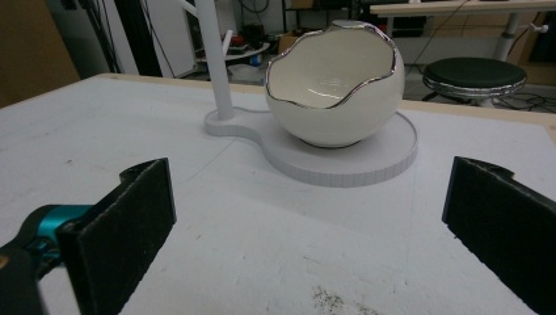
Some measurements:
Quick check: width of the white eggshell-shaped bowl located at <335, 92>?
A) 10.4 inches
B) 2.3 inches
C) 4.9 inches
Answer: C) 4.9 inches
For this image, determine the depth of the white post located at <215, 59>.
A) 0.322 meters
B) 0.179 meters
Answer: A) 0.322 meters
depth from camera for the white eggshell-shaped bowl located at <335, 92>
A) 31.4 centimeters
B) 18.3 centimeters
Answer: A) 31.4 centimeters
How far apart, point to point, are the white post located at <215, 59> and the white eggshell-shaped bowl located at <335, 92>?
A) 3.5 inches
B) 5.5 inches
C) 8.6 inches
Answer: B) 5.5 inches
